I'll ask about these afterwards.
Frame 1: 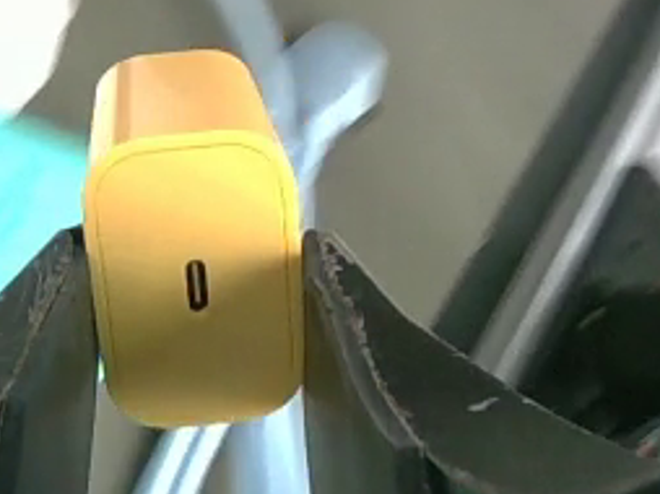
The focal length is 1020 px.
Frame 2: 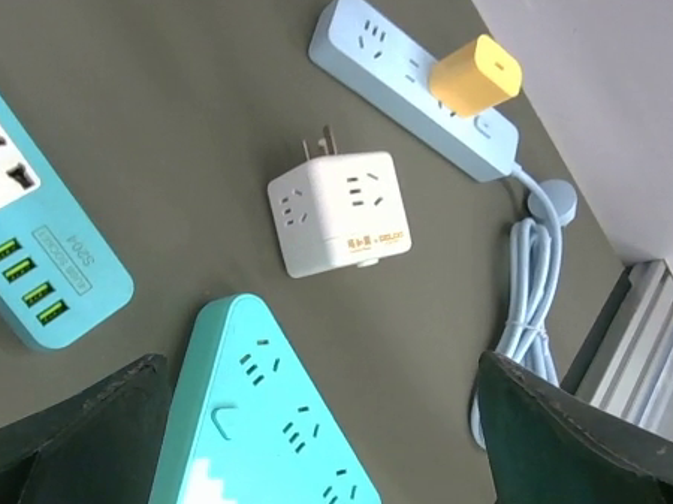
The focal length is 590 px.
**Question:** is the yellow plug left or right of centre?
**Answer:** Right

